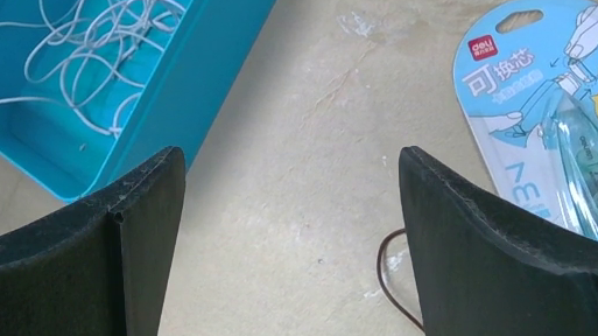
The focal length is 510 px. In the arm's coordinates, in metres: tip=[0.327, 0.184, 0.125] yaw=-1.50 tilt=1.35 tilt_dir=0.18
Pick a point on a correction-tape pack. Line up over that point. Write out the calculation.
Correction-tape pack: pixel (585, 132)
Where the gripper would land: (396, 226)
Error right in the picture ≈ 0.087 m
Error up in the picture ≈ 0.027 m
Picture right, in the arm's axes = (cos(yaw), sin(yaw)) = (cos(-1.50), sin(-1.50)) = (0.071, -0.997)
Picture up, in the arm's axes = (-sin(yaw), cos(yaw)) = (0.997, 0.071)
Move = error right × picture right + error up × picture up = 0.087 × (0.071, -0.997) + 0.027 × (0.997, 0.071) = (0.033, -0.085) m
Target = tip + move = (0.327, 0.184) + (0.033, -0.085) = (0.360, 0.099) m
Distance to move = √(0.033² + (-0.085)²) = 0.091 m
Lined up before moving (within 0.02 m)? 0.091 ≥ 0.02, so no
